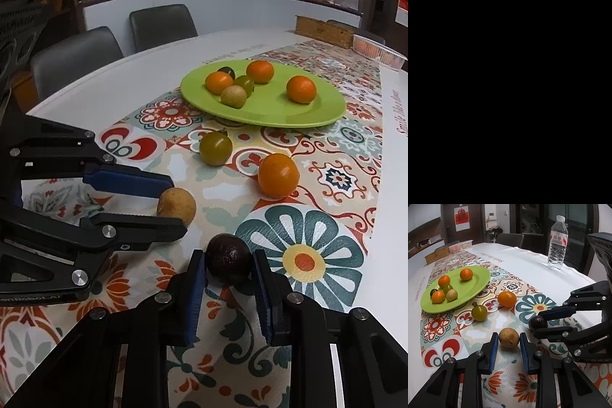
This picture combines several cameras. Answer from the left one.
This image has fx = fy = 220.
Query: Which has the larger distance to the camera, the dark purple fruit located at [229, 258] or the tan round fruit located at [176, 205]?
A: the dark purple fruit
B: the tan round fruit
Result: B
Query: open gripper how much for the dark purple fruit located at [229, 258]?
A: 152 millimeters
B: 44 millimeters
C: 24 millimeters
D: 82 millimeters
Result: C
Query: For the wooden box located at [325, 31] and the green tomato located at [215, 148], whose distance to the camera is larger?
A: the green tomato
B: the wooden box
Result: B
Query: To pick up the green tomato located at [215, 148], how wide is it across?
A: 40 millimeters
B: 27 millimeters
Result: B
